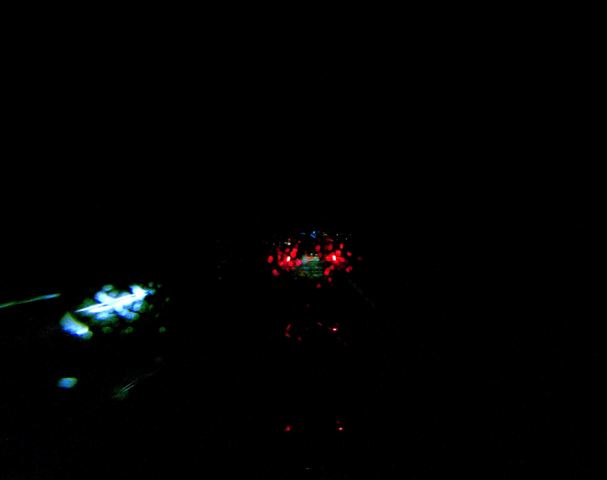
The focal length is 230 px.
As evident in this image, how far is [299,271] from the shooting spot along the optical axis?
737 cm

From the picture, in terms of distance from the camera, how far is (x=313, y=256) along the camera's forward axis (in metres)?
7.40

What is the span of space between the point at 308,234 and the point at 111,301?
5.15 metres

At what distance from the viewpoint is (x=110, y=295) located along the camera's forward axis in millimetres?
4045

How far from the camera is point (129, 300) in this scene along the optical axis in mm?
3998

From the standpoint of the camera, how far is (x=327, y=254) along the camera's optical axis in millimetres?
7394

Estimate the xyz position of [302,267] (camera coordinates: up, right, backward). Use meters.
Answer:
(-0.91, -0.18, -7.36)

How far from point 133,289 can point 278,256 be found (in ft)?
13.1

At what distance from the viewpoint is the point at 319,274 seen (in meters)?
7.34

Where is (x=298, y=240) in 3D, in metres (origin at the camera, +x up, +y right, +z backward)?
(-0.06, -0.29, -7.37)

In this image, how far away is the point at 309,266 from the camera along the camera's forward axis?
7371mm

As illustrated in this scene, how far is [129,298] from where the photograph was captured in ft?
13.3

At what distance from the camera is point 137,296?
4146 mm

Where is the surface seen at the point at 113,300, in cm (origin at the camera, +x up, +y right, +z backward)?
(-110, -347, -406)
